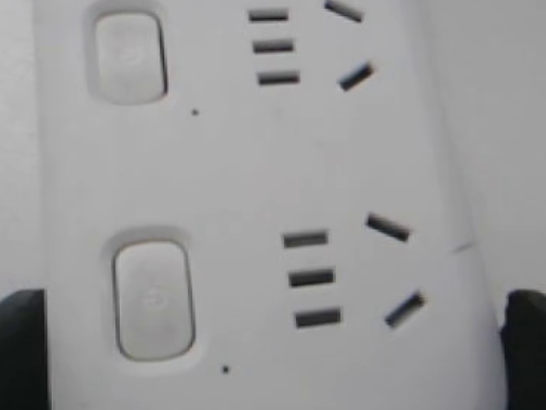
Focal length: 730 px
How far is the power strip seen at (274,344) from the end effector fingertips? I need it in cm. 1.4cm
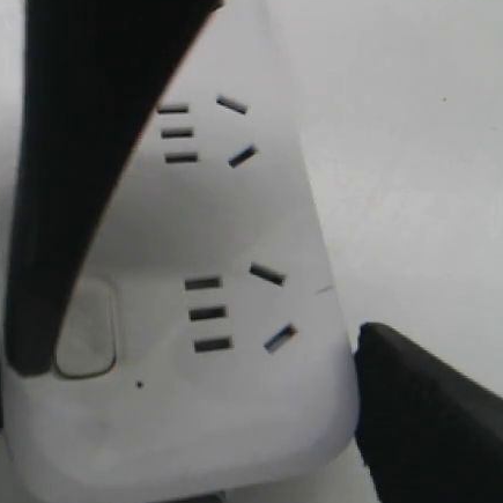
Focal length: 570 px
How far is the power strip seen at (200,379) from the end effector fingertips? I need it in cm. 1.4cm
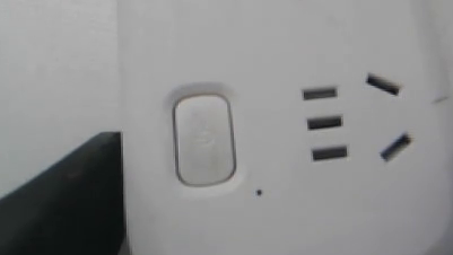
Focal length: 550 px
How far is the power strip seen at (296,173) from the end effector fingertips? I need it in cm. 1.3cm
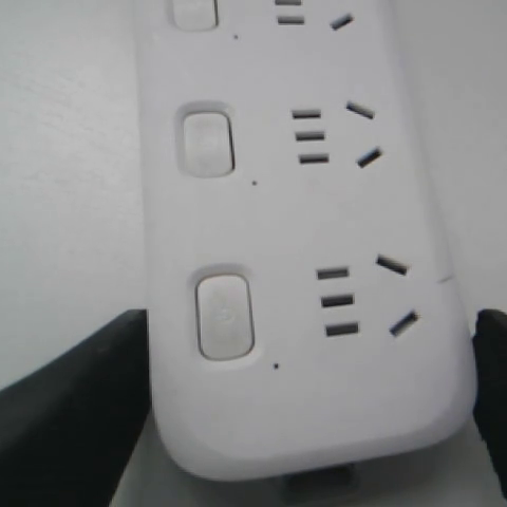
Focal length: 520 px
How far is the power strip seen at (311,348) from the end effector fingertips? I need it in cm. 1.3cm
